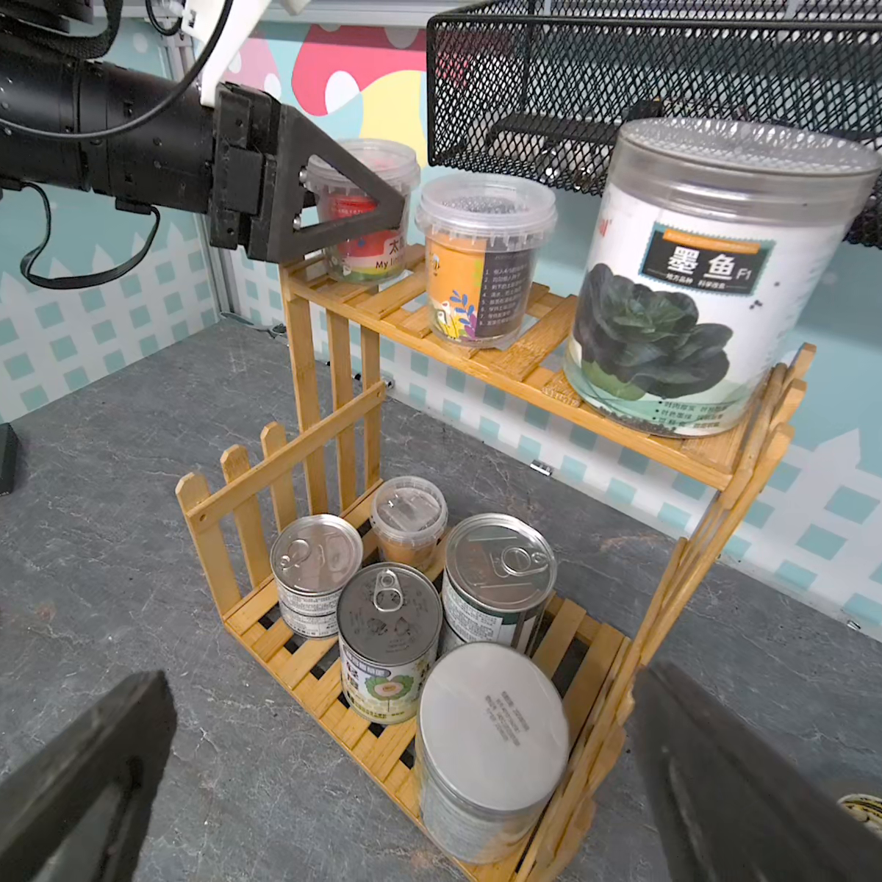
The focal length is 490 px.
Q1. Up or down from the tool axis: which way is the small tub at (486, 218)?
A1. up

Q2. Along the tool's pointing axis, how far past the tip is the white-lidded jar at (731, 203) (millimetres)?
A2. around 112 mm

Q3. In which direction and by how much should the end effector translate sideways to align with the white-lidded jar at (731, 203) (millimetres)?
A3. right by 106 mm

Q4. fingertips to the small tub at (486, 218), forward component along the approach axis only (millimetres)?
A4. around 175 mm

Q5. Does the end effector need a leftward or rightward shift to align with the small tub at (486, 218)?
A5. right

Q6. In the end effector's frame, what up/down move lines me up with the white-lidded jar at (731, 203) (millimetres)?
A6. up by 77 mm

